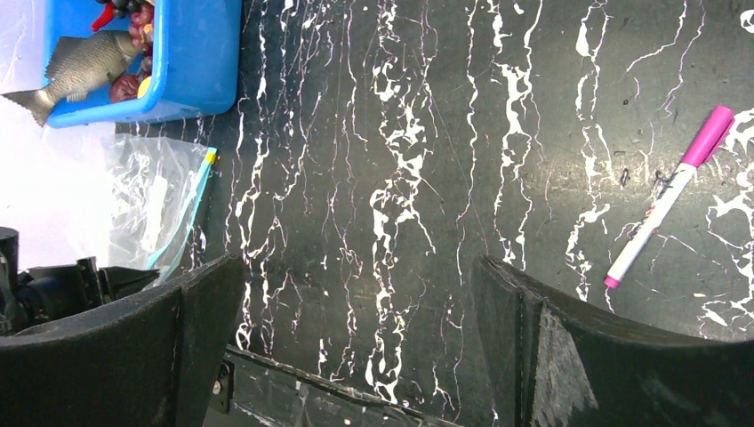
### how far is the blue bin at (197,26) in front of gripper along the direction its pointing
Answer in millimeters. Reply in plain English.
In the pointing direction, the distance still to close between the jaws and the blue bin at (197,26) is 377 millimetres.

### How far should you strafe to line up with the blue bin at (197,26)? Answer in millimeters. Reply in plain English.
Compared with the fingertips, the blue bin at (197,26) sits off to the side by 195 millimetres left.

